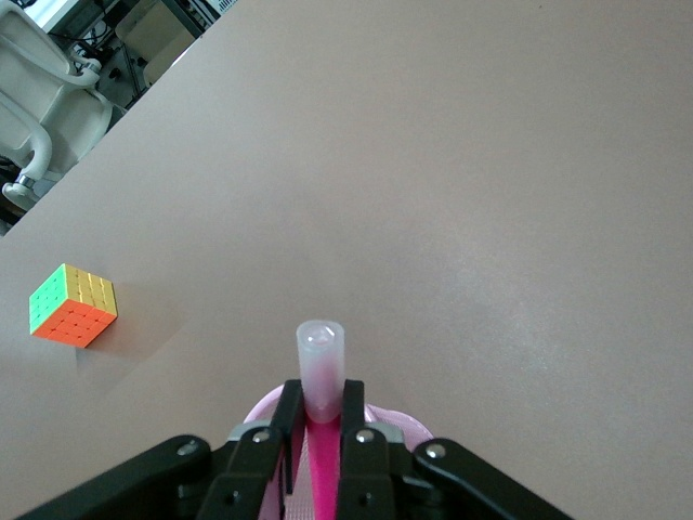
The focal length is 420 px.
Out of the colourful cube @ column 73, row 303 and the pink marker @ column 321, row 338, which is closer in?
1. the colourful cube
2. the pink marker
2
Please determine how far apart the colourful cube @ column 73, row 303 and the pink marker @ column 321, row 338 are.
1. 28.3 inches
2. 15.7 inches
2
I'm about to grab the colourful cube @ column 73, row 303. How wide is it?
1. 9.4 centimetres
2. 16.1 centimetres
1
